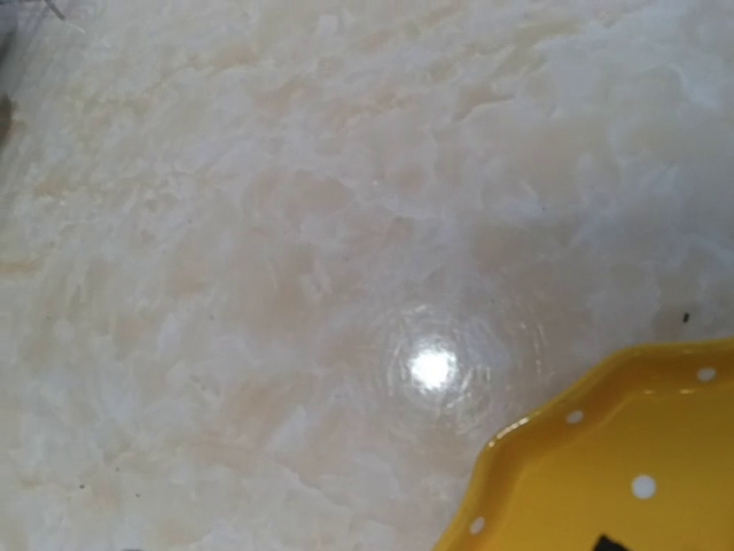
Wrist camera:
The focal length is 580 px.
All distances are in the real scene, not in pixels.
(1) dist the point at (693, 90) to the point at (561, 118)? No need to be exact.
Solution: ~57 millimeters
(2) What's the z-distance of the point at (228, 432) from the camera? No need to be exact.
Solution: ~247 millimeters
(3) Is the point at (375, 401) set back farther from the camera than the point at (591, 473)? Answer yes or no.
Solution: yes
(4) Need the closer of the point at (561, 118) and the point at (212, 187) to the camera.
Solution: the point at (561, 118)
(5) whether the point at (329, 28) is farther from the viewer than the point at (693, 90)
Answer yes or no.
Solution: yes
